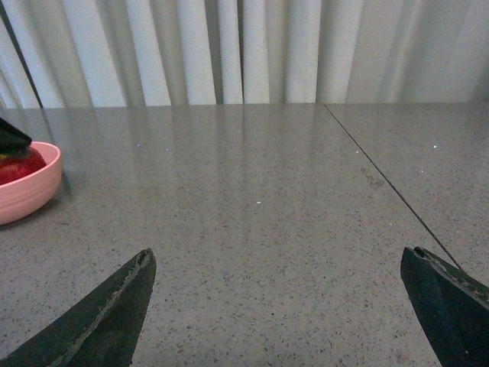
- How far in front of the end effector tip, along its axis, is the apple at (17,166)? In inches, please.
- approximately 8.1 in
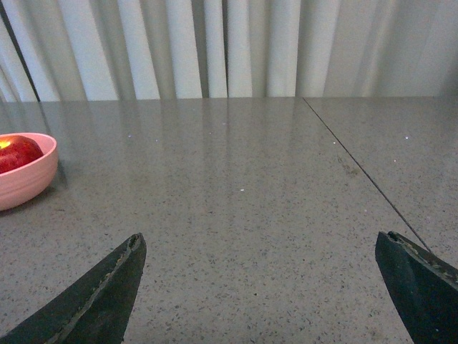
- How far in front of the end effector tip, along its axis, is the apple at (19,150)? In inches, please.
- approximately 8.6 in
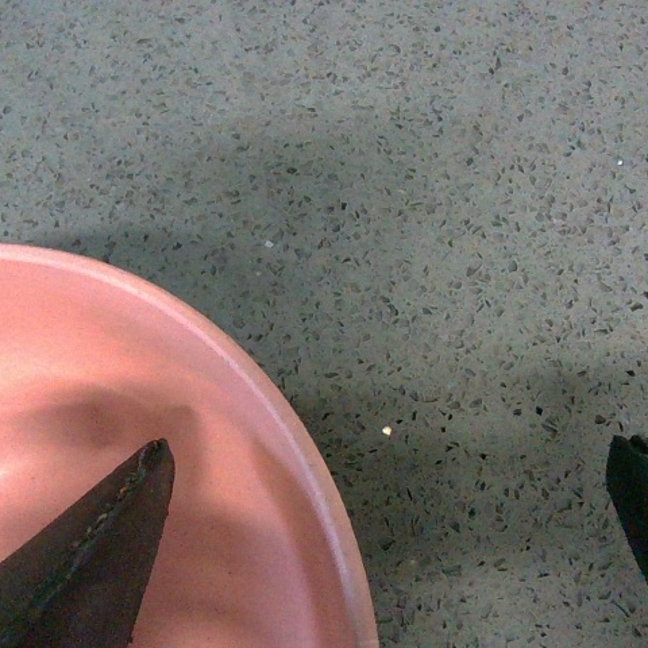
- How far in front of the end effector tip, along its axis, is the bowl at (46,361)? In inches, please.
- approximately 0.8 in
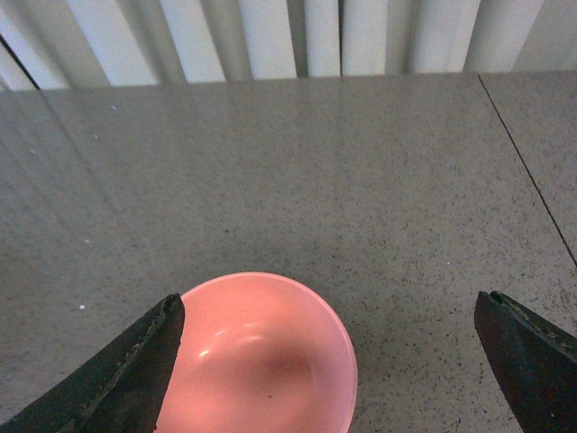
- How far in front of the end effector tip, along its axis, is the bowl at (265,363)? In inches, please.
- approximately 4.1 in
